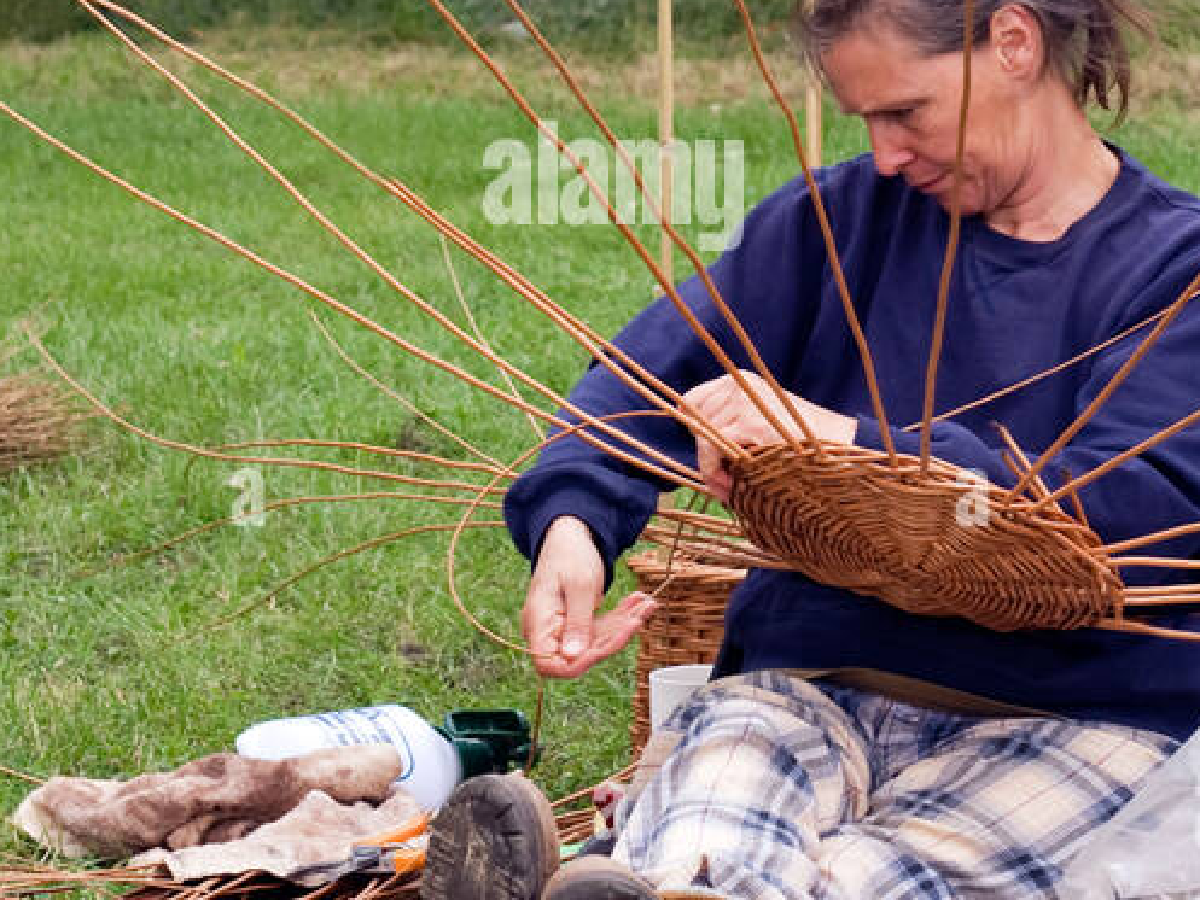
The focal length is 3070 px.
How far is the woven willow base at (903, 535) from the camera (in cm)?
261.8
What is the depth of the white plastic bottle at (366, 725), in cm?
352.7
